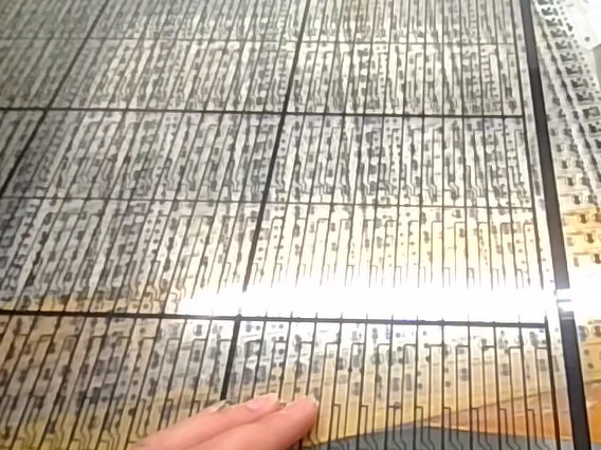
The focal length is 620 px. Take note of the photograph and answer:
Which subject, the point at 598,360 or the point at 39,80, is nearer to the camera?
the point at 598,360

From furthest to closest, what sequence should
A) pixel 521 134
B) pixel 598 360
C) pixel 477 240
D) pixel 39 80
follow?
pixel 39 80 > pixel 521 134 > pixel 477 240 > pixel 598 360

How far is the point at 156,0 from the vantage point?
0.427 meters

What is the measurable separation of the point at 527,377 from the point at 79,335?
194 millimetres

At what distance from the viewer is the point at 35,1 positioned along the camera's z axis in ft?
1.465

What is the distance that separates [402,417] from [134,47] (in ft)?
0.920

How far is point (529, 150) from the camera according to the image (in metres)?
0.310

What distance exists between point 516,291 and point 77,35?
0.318 m

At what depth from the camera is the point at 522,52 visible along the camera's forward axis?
35.1 centimetres

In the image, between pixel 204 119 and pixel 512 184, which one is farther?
pixel 204 119

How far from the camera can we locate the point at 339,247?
298 millimetres

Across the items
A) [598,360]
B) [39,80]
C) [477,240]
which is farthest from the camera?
[39,80]

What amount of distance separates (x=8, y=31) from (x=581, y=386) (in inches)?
15.95

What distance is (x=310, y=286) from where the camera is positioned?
0.949 ft

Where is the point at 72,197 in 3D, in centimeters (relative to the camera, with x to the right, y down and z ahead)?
(-11.3, -1.6, 34.1)

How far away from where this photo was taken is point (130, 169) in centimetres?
34.5

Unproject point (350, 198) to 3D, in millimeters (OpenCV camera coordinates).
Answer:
(26, -14, 313)

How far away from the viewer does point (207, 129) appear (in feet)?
1.159

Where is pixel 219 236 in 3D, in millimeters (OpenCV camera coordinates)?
(-37, 4, 313)

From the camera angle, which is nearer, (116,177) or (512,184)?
(512,184)

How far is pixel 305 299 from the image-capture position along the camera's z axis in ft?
0.941

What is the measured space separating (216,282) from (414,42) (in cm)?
18.9

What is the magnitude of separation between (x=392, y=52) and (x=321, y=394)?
209 millimetres
